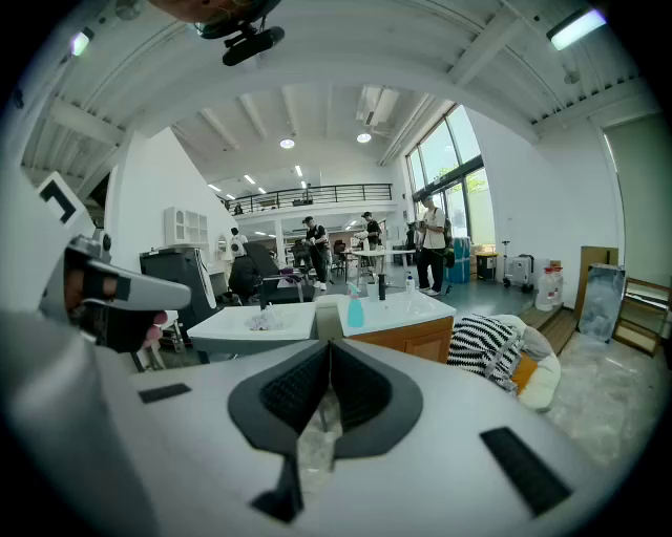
What is the distance between the camera and pixel (450, 176) (metres)? Answer in JSON. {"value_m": 3.36}
So which is further, pixel (341, 231) or pixel (415, 194)? Answer in JSON. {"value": "pixel (341, 231)"}
How far does pixel (445, 192) sit from pixel (327, 284) (metres)? Answer in JSON. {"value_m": 4.26}
So which is further, pixel (402, 178) or pixel (327, 284)? Answer in JSON. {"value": "pixel (402, 178)"}
Please tell me the depth of pixel (445, 192) as seen from the camera. (in metres) Answer in JSON. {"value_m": 3.82}
What distance is pixel (265, 270) from the camera at (metres)? Answer in JSON. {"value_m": 1.43}
